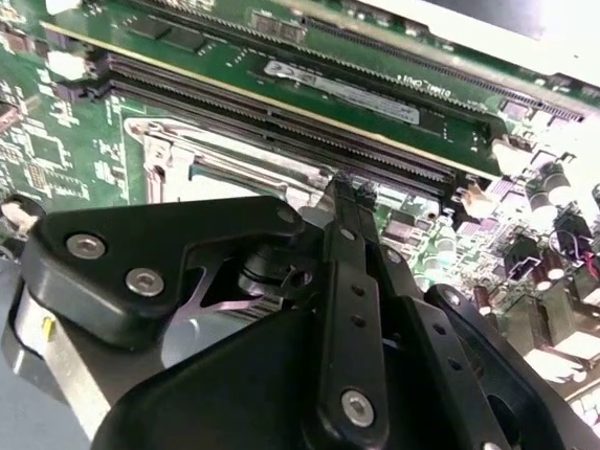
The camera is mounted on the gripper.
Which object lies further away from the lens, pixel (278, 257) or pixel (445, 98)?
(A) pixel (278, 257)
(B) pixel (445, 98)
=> (B) pixel (445, 98)
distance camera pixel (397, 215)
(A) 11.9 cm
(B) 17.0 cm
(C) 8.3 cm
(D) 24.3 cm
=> (B) 17.0 cm
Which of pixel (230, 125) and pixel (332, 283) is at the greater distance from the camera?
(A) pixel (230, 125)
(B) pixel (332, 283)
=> (A) pixel (230, 125)
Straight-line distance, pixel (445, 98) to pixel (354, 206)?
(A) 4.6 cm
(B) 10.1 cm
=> (A) 4.6 cm
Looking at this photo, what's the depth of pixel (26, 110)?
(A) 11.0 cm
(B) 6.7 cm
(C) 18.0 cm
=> (C) 18.0 cm
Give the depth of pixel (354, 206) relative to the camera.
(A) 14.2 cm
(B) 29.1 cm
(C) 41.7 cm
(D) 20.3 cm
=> (A) 14.2 cm
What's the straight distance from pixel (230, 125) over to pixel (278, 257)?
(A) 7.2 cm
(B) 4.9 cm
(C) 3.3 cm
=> (A) 7.2 cm
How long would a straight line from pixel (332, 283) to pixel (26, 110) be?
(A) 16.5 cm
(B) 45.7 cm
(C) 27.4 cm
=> (A) 16.5 cm
